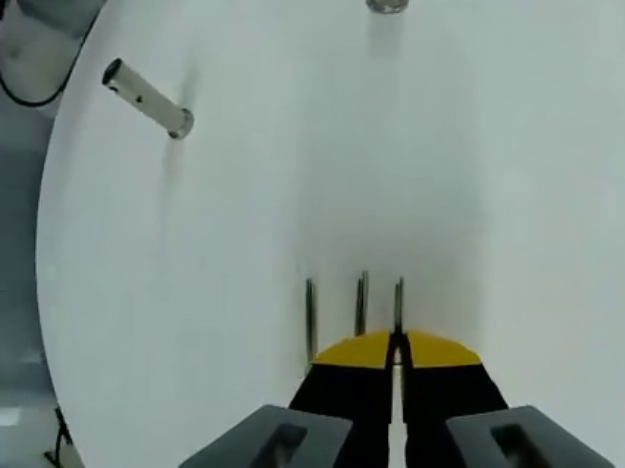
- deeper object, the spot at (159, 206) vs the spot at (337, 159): The spot at (159, 206).
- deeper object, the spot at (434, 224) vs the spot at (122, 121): The spot at (122, 121).
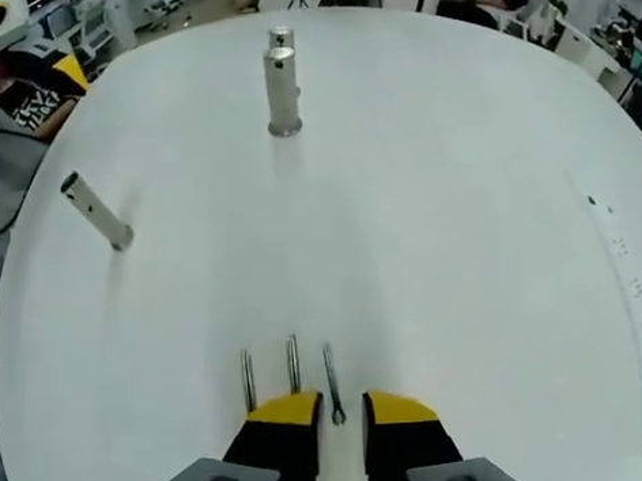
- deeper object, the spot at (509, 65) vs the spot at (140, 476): The spot at (509, 65).
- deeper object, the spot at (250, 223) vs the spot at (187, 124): The spot at (187, 124).
